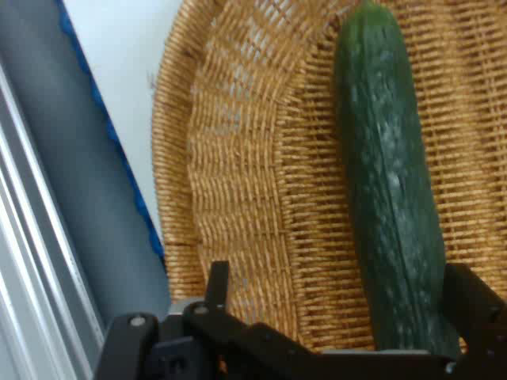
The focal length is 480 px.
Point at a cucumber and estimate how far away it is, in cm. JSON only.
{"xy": [388, 182], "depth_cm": 22.7}
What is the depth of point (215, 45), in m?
0.277
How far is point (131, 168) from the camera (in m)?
0.331
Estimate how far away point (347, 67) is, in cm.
25.3
